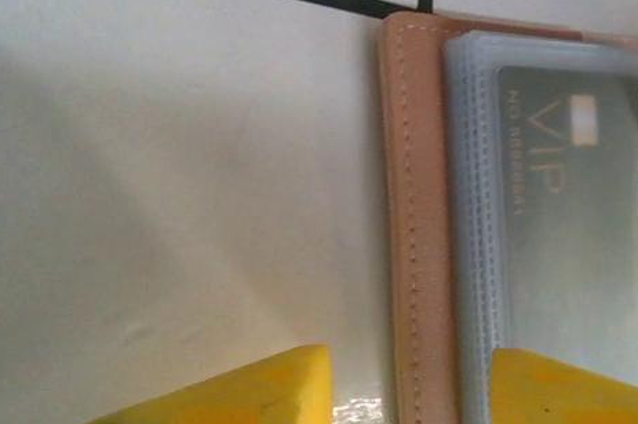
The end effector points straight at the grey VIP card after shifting 4 centimeters to the right and 3 centimeters up.
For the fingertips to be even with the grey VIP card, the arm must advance 5 centimeters.
